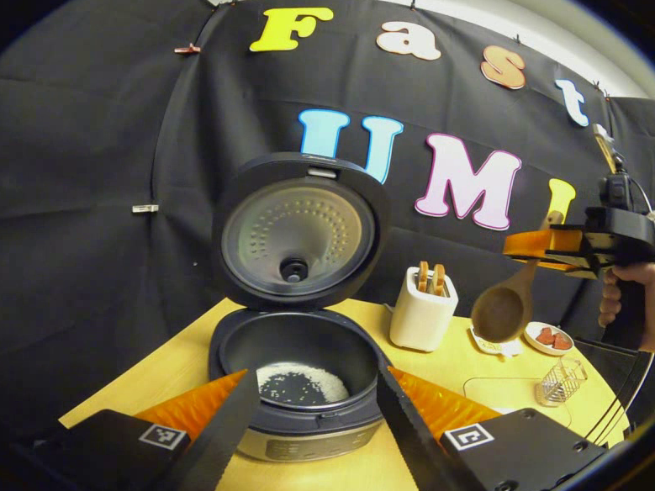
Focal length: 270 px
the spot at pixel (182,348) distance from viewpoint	18 inches.
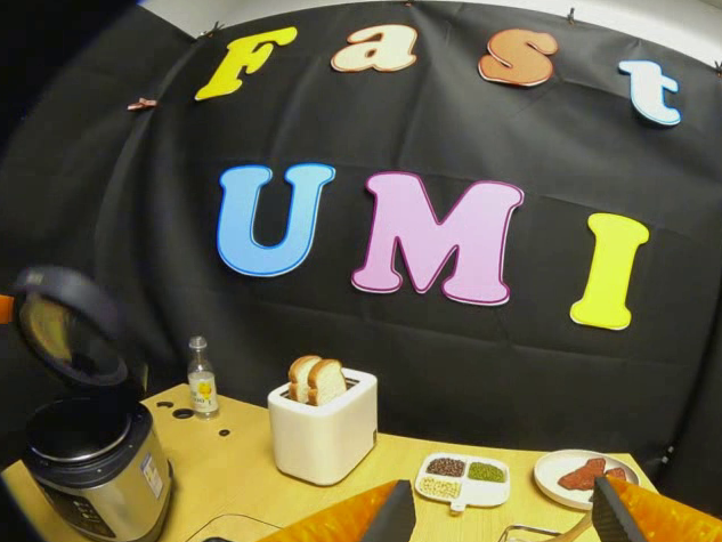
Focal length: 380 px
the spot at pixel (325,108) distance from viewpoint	34 inches.
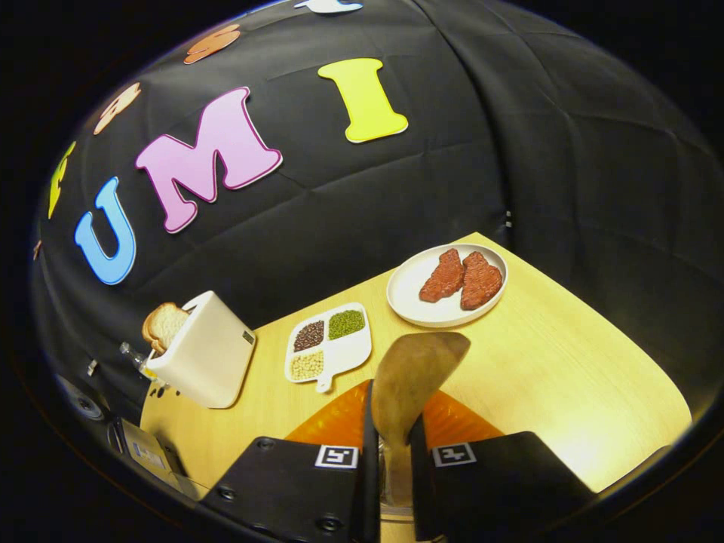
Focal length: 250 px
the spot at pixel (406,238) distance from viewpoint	24 inches.
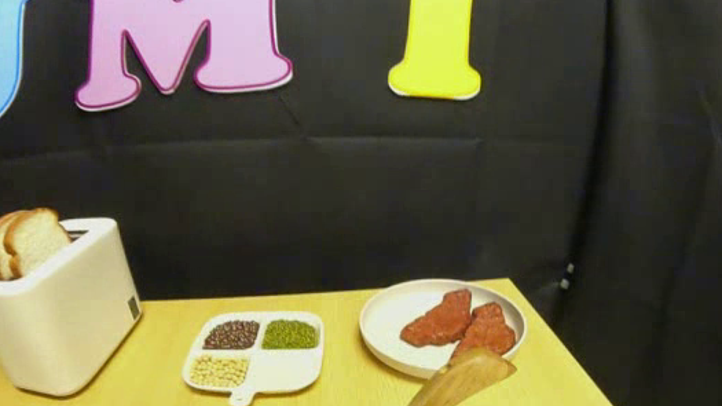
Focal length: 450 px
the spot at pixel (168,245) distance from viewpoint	26 inches.
